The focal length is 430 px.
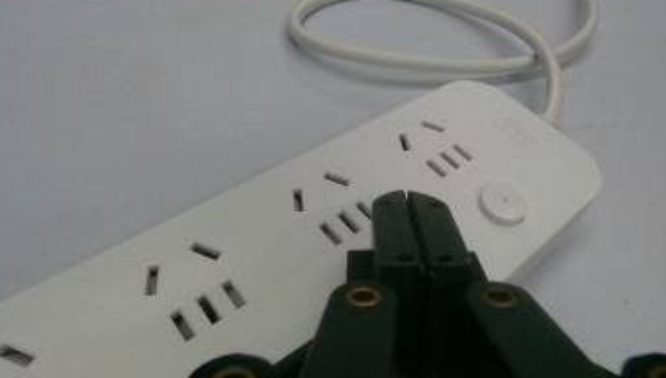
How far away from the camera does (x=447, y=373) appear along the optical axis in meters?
0.08

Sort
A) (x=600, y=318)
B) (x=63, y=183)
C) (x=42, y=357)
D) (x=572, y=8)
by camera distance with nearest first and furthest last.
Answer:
(x=42, y=357) → (x=600, y=318) → (x=63, y=183) → (x=572, y=8)

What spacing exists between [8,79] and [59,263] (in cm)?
10.2

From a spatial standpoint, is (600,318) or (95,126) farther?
(95,126)

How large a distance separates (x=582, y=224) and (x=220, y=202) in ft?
0.45

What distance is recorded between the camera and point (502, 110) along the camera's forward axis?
153 millimetres

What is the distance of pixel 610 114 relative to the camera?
0.679ft

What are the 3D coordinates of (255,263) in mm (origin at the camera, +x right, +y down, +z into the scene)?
(-19, 19, 107)

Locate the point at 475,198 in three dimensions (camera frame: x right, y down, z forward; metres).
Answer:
(0.043, 0.003, 0.126)

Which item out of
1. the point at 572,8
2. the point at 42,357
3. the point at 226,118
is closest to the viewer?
the point at 42,357

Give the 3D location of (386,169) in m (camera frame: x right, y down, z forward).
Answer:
(0.017, -0.006, 0.130)

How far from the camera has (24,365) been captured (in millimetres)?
89

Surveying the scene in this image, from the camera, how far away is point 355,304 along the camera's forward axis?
0.227 feet

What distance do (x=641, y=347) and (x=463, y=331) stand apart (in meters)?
0.10

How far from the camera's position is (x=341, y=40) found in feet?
0.75

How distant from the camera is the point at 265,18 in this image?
23.7cm

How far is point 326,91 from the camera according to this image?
0.20 metres

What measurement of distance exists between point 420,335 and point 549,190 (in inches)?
3.09

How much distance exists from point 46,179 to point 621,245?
215 millimetres

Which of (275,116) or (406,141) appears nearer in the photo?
(406,141)

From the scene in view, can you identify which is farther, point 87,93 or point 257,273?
point 87,93

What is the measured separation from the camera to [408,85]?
0.21m

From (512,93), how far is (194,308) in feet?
0.60
